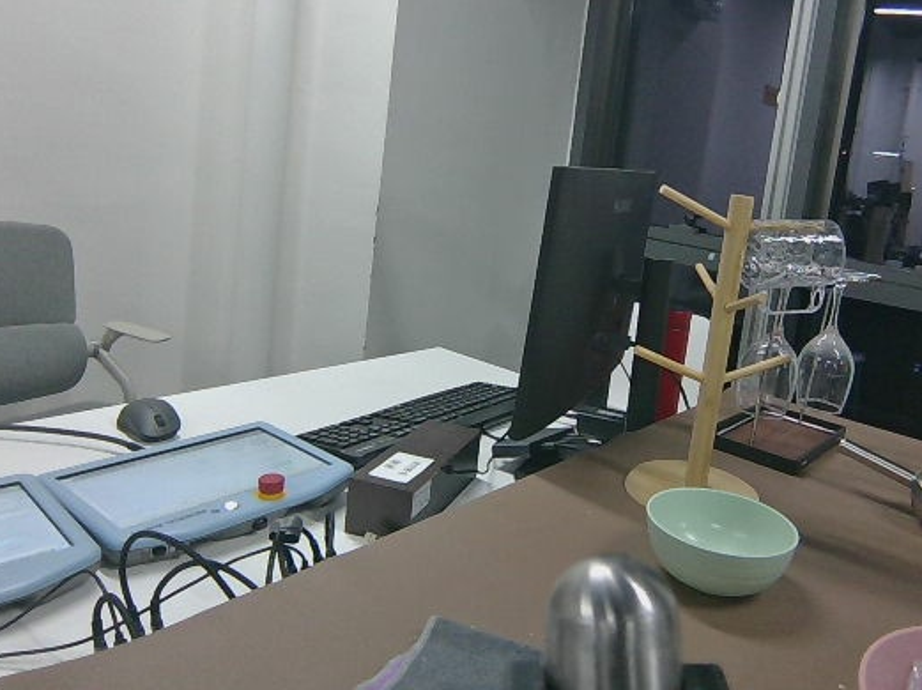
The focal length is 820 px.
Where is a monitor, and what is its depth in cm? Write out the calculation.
Position in the image: (597, 220)
Edge pixels: (565, 413), (606, 169)
Apparent size = sqrt((606 - 565)**2 + (413 - 169)**2) = 247 px
Physical size ~ 32.2 cm
Depth = focal length * physical size / apparent size = 820 * 32.2 / 247 = 106.9 cm
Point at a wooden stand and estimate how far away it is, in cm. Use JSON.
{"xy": [652, 476], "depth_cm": 94.8}
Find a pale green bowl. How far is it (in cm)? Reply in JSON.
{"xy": [694, 549], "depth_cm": 67.5}
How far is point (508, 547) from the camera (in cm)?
74.8
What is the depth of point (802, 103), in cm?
131.6
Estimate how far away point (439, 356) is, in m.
1.753
